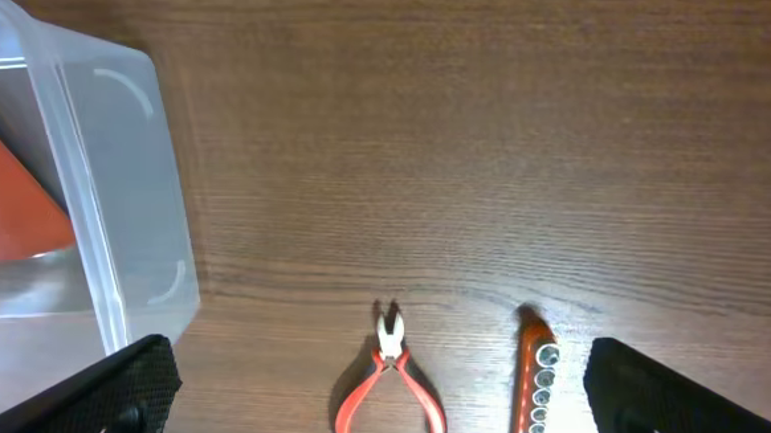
**Question:** Which side of the fingers is the pliers on, and how far over? (in millimetres) No need to be exact.
**Answer:** Something like 10 mm right.

**Question:** how much do we shift the wrist sideways to center the fingers on the container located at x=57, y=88
(in millimetres) No need to be exact.
**Answer:** That's 114 mm left.

**Question:** How much further along its pointing direction must the tool tip go to reach the level of the pliers? (in millimetres) No need to be exact.
**Answer:** Close to 137 mm.

**Question:** How far ahead of the fingertips, along the gripper's axis, is the container? (in millimetres) No need to be exact.
**Answer:** Close to 82 mm.

